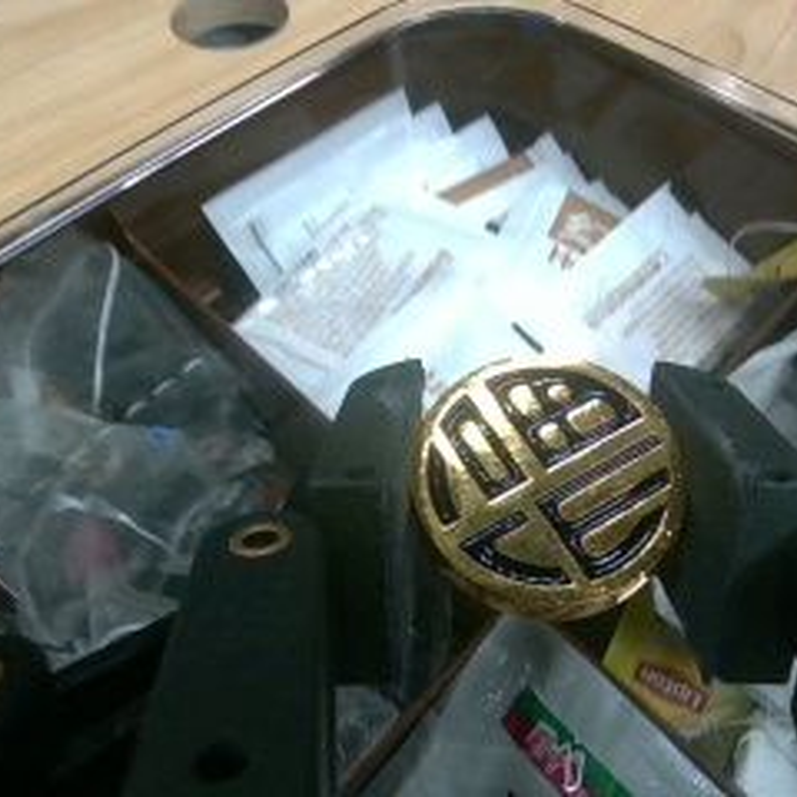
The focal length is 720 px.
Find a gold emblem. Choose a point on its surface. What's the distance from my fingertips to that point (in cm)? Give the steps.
Where the fingertips would meet: pixel (529, 447), depth ≈ 11.4 cm
Gold emblem: pixel (549, 473), depth ≈ 9.0 cm
Ahead = object depth - fingertip depth = 9.0 - 11.4 = -2.4 cm
Right of the fingertips ≈ 0.0 cm
Down from the fingertips ≈ 0.2 cm
Straight-line distance = sqrt(ahead^2 + right^2 + down^2) = sqrt((-2.4)^2 + 0.0^2 + 0.2^2) = 2.4 cm
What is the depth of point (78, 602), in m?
0.119
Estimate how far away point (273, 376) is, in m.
0.145
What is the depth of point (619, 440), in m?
0.092
